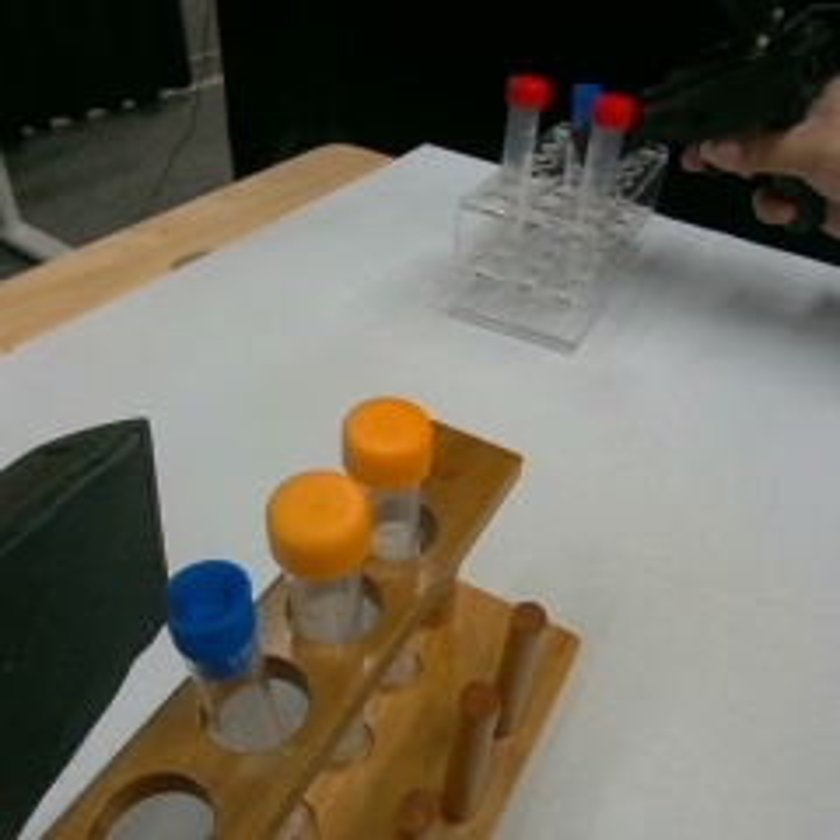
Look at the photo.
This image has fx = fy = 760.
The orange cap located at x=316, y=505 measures 2 cm across.
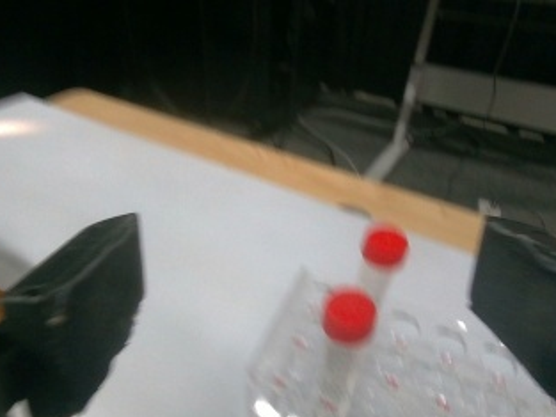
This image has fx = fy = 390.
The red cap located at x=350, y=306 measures 2 cm across.
